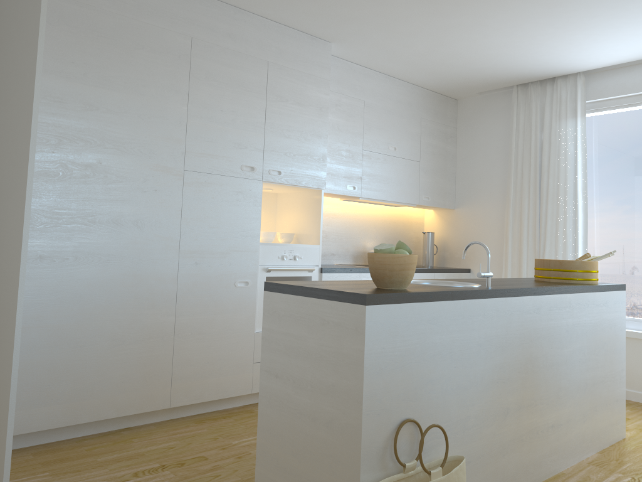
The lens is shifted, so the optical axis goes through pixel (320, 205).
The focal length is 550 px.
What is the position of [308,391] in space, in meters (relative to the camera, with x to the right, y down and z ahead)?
(-0.05, 0.71, 2.11)

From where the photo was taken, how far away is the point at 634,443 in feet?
11.0

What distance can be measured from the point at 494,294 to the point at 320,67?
7.94ft

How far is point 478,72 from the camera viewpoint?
4.92 metres

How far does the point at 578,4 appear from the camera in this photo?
11.5 feet

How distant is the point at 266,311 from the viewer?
235 cm

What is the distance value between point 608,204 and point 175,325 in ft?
12.0

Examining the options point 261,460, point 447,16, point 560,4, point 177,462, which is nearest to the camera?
point 261,460

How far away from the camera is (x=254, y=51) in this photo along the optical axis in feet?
12.6

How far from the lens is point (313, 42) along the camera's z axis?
4.22 m

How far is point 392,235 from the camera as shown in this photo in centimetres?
566

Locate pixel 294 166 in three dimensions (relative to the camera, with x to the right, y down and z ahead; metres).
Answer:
(-0.19, -0.29, 4.06)

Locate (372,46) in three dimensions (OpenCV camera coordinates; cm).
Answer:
(41, -126, 439)

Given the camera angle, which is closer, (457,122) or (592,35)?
(592,35)

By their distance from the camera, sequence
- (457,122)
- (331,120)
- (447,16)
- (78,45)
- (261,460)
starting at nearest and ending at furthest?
1. (261,460)
2. (78,45)
3. (447,16)
4. (331,120)
5. (457,122)

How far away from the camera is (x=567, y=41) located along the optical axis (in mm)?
4118

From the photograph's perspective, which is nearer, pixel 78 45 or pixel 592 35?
pixel 78 45

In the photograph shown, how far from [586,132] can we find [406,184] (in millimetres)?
1635

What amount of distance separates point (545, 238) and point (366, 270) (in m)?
1.66

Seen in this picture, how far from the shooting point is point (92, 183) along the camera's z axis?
10.1 feet

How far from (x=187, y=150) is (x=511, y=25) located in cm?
239

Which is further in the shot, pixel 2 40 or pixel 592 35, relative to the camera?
pixel 592 35

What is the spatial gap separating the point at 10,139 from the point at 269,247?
1.99 metres
